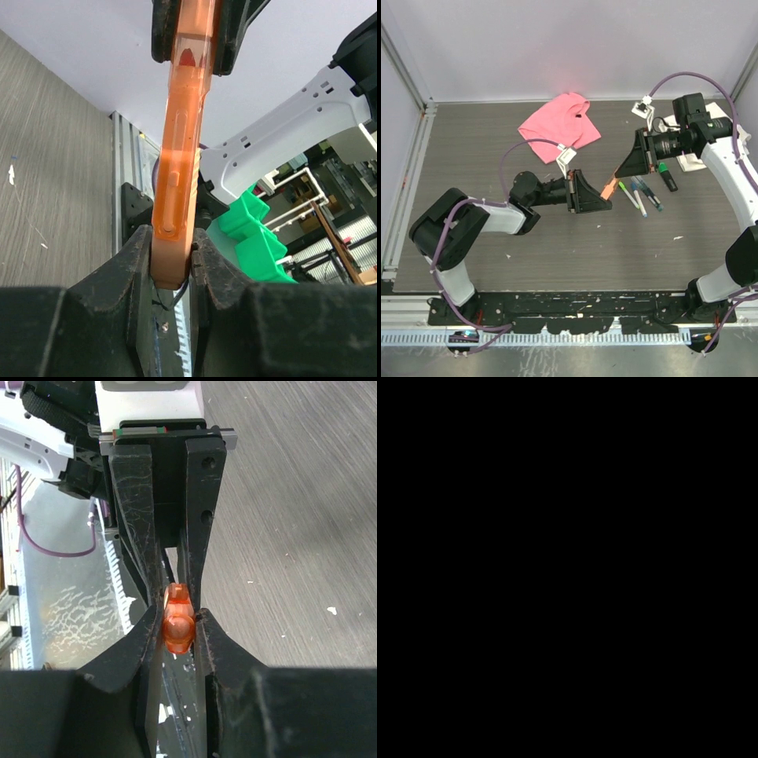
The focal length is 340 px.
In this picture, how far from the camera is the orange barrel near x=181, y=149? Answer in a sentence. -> In this image, the depth of the orange barrel near x=181, y=149 is roughly 10.6 centimetres.
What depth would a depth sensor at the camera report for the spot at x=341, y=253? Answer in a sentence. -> In this image, the depth of the spot at x=341, y=253 is roughly 261.9 centimetres.
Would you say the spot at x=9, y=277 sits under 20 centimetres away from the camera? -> no
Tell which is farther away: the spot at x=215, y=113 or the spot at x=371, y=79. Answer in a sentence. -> Ranking the spot at x=215, y=113 and the spot at x=371, y=79 by depth, the farther comes out as the spot at x=215, y=113.
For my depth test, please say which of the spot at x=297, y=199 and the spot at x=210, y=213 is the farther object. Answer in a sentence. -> Comparing how far the spot at x=297, y=199 and the spot at x=210, y=213 are from the camera, the farther is the spot at x=297, y=199.
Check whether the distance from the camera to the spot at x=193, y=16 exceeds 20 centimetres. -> no
